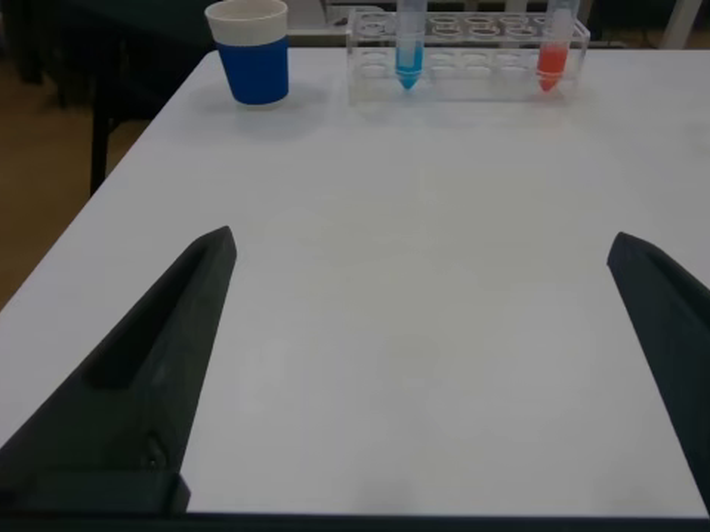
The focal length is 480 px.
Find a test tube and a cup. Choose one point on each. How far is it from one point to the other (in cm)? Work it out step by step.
Test tube: at (407, 37), depth ≈ 46.3 cm
Cup: at (259, 71), depth ≈ 46.6 cm
Gap across the image ≈ 14.8 cm
Depth gap = 46.6 − 46.3 = 0.3 cm
Straight-line distance = √(gap across the image² + depth gap²) = √(14.8² + 0.3²) = 14.8 cm
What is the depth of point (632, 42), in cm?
274.4
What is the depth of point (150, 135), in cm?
45.6
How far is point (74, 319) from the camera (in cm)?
29.2
